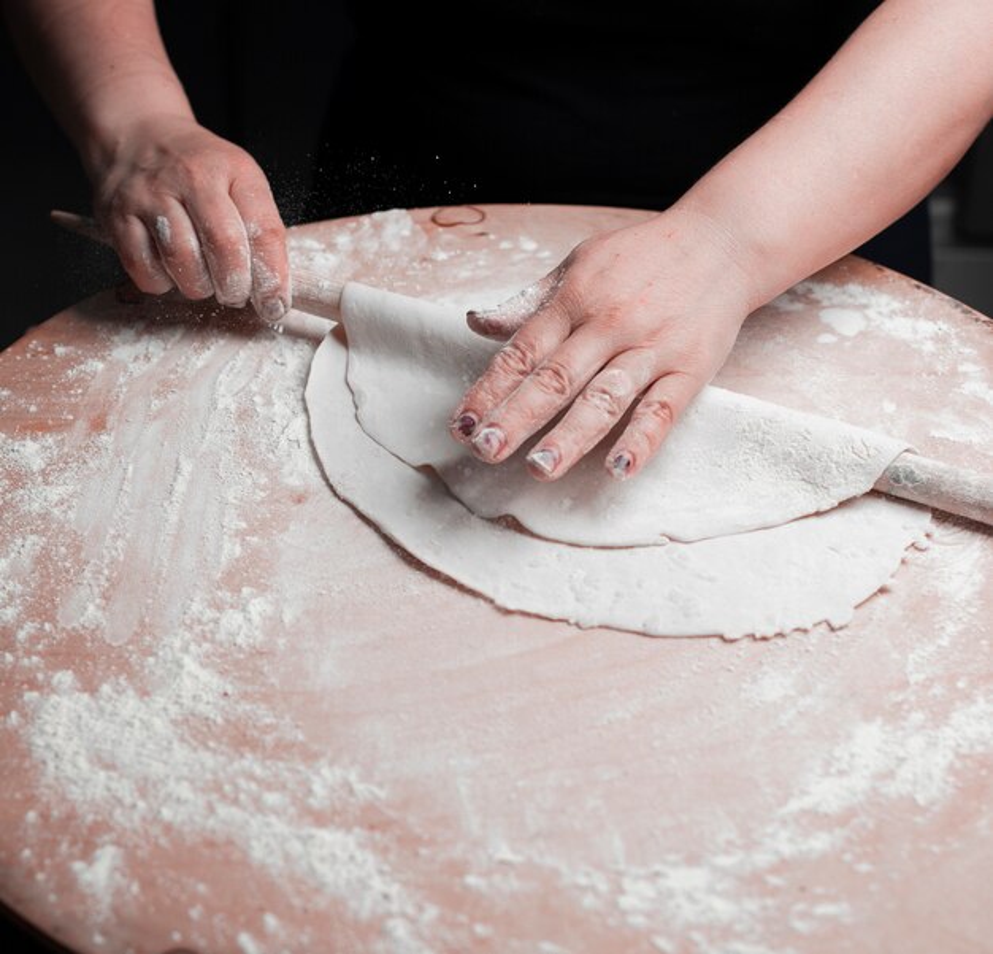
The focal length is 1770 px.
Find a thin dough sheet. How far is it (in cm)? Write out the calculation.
Pixel: (590, 507)
Edges: (348, 378), (862, 492)
Size in pixels = √((862 - 348)² + (492 - 378)²) = 526 px
Physical size ≈ 28.0 cm
Depth = focal length × physical size / size in pixels = 1770 × 28.0 / 526 = 94.2 cm
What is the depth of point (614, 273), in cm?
95.3
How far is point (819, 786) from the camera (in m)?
0.81
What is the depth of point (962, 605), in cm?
88.4
